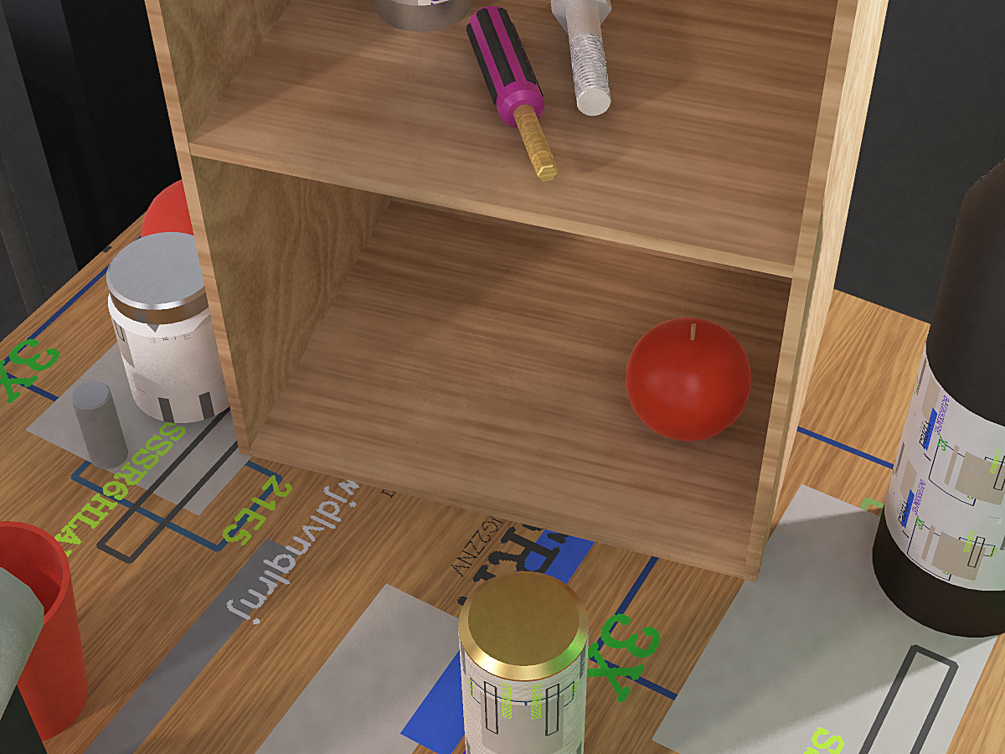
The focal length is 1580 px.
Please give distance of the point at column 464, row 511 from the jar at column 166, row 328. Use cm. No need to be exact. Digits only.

19

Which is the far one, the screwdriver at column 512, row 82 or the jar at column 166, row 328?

jar

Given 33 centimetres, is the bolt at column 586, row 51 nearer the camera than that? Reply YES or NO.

NO

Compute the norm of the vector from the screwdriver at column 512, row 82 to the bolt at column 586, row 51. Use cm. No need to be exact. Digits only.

4

